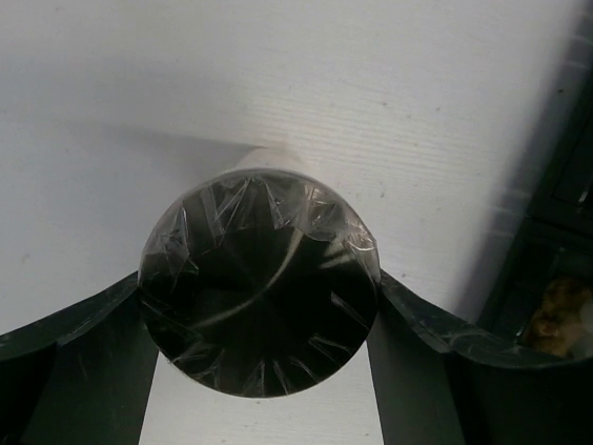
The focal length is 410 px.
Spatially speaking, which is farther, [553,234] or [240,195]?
[553,234]

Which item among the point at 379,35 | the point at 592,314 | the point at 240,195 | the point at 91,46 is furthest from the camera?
the point at 592,314

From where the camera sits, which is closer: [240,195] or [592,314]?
[240,195]

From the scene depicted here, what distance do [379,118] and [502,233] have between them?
13.1cm

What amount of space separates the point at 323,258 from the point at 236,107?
0.182 m

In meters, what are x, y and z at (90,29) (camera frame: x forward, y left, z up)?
(0.245, 0.125, 0.117)

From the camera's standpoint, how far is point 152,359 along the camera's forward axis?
130 mm

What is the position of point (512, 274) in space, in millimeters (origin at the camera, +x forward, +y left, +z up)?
(292, -151, -36)

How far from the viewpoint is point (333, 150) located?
0.933 feet

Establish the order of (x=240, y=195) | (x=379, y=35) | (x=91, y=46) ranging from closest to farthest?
(x=240, y=195) → (x=91, y=46) → (x=379, y=35)

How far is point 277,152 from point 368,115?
0.067m

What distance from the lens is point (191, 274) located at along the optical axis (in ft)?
0.367

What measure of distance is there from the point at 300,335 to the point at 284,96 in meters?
0.195

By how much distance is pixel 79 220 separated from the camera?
26.8 centimetres

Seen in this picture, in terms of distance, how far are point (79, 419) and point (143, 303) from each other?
38 millimetres

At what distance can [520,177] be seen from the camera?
1.016 ft

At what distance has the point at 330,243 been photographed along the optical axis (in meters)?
0.114

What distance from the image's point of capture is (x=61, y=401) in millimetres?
75

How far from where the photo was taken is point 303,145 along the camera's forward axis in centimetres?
28.0

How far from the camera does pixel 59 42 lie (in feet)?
0.800

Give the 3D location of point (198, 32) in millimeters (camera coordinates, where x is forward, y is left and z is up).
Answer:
(255, 61, 119)

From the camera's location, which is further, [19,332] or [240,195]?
[240,195]

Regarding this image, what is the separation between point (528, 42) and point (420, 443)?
11.62 inches
